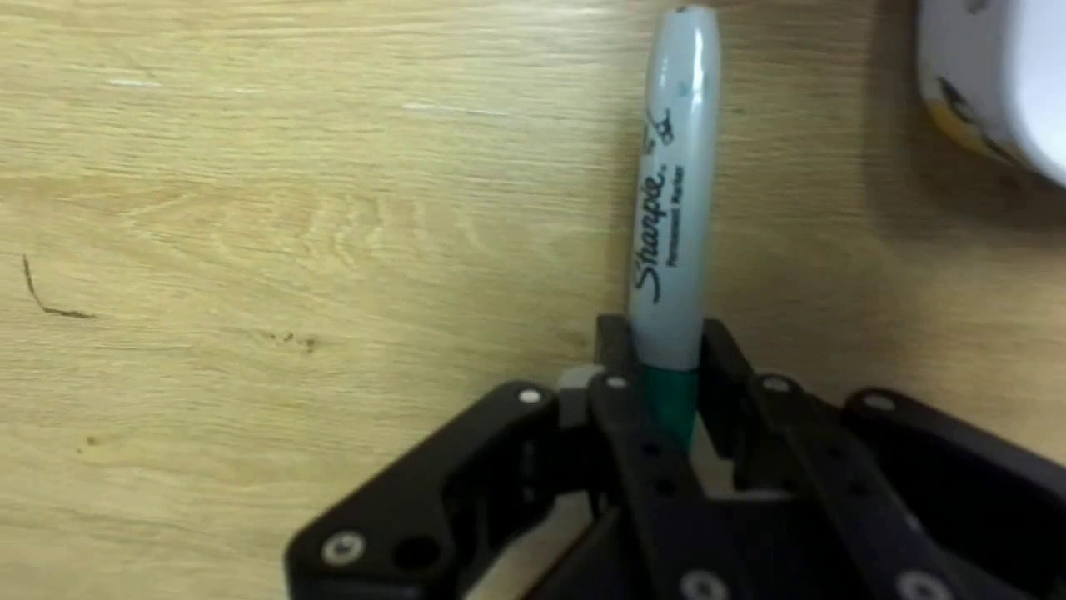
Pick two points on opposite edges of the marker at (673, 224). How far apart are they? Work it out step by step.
Real size ≈ 1.8 cm
Edge pixels: (635, 221), (709, 227)
Size in pixels = √((709 − 635)² + (227 − 221)²) = 74 px
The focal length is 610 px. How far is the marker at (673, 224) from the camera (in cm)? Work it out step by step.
Distance from the camera = focal length × real size / size in pixels = 610 × 1.8 / 74 = 14.8 cm
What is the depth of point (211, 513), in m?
0.326
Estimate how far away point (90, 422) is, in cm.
31.2
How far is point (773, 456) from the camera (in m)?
0.112
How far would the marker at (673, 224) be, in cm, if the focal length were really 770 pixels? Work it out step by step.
Distance from the camera = focal length × real size / size in pixels = 770 × 1.8 / 74 = 18.7 cm
